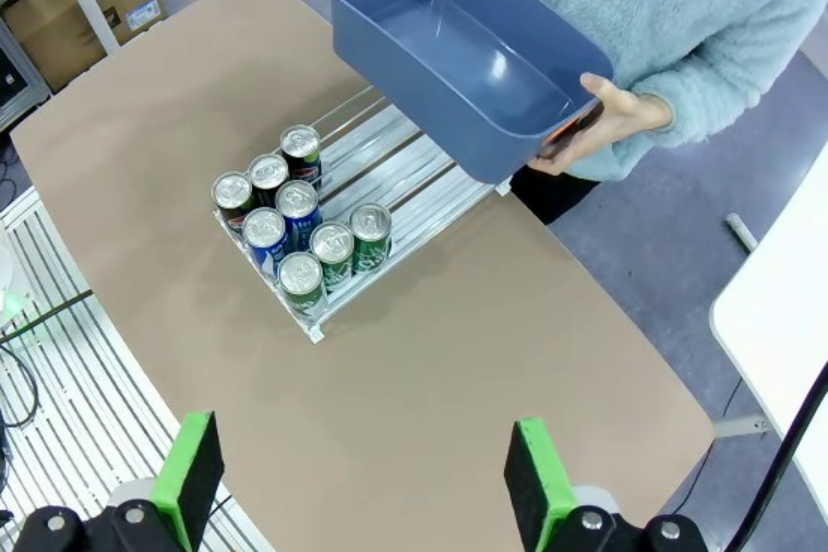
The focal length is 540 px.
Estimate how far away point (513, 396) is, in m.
0.707
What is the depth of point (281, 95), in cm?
86.0
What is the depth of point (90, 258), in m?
0.776
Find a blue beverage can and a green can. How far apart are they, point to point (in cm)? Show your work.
Blue beverage can: pixel (263, 227), depth ≈ 63.2 cm
Green can: pixel (300, 272), depth ≈ 61.7 cm
Difference in the image plane ≈ 7.1 cm
Depth difference = 63.2 - 61.7 = 1.5 cm
Straight-line distance = √(difference in the image plane² + depth difference²) = √(7.1² + 1.5²) = 7.3 cm
